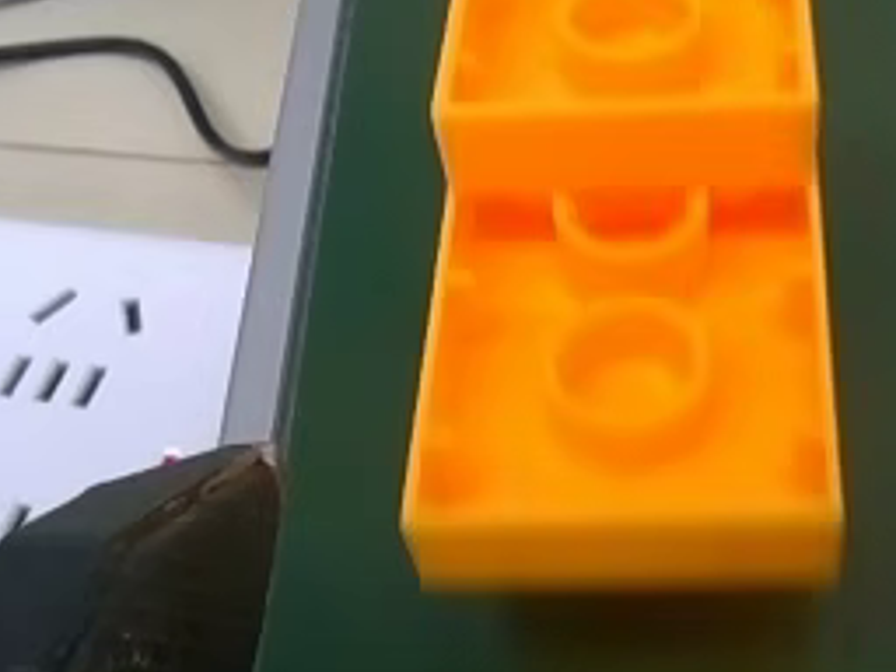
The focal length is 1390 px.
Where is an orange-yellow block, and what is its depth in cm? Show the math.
Location: (628, 264)
Endpoints: (421, 392), (831, 382)
Size in pixels = √((831 − 421)² + (392 − 382)²) = 410 px
True size ≈ 3.4 cm
Distance from the camera = focal length × true size ÷ size in pixels = 1390 × 3.4 ÷ 410 = 11.5 cm
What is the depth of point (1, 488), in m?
0.20
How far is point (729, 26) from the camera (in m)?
0.13
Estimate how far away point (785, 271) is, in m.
0.12
